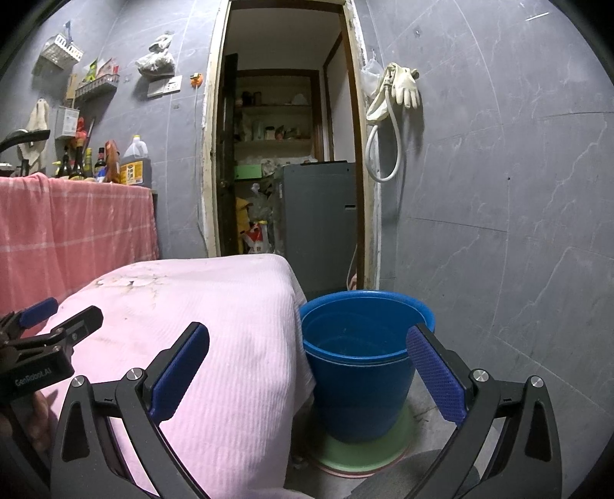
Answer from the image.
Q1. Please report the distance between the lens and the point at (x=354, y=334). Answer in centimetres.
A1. around 54.7cm

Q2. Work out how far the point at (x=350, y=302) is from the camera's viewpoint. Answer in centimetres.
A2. around 53.3cm

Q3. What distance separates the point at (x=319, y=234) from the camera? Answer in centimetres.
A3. around 136.6cm

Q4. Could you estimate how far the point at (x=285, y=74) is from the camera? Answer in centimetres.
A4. around 185.4cm

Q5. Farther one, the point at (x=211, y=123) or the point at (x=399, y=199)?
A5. the point at (x=399, y=199)

